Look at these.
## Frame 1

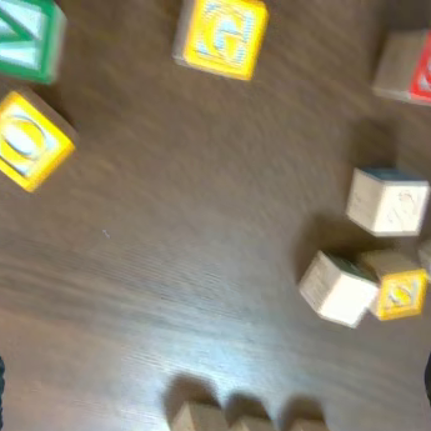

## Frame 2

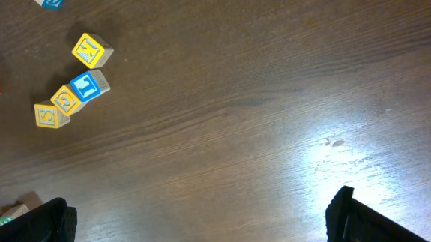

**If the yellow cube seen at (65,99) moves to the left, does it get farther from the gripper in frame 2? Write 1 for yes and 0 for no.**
1

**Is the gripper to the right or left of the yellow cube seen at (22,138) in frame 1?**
Right

